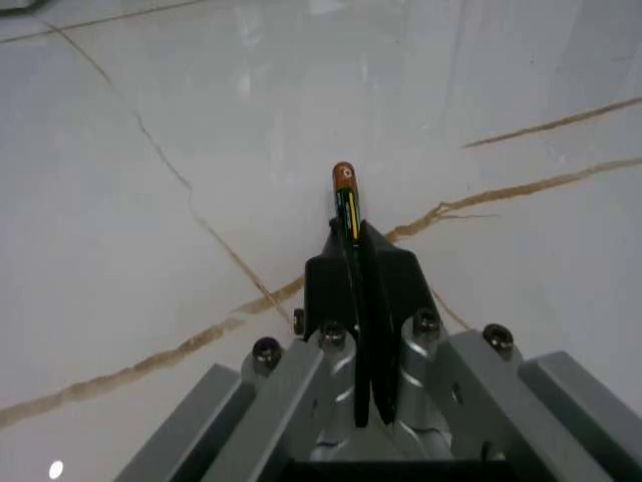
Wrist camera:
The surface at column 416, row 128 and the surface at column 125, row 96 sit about 173 millimeters from each other.
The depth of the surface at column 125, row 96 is 197 millimeters.
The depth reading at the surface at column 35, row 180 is 159 millimeters.
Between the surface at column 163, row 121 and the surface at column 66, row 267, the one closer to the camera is the surface at column 66, row 267.
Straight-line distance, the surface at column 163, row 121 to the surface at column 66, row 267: 79 millimeters.
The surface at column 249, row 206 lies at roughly 141 millimeters from the camera.
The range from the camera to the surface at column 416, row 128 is 163 millimeters.
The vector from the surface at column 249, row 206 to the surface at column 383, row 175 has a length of 61 millimeters.
